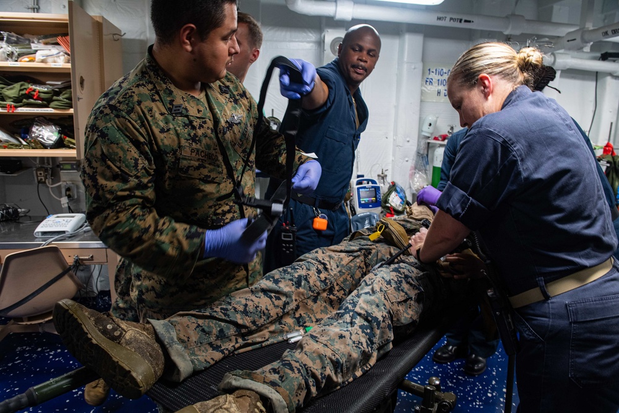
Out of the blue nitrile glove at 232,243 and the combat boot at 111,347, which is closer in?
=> The combat boot, I think.
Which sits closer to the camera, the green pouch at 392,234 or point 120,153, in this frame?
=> Point 120,153 is nearer.
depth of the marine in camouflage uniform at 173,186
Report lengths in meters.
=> About 1.35 m.
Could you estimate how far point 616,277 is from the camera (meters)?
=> About 1.31 m from the camera.
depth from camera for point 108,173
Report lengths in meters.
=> Somewhere near 1.18 m.
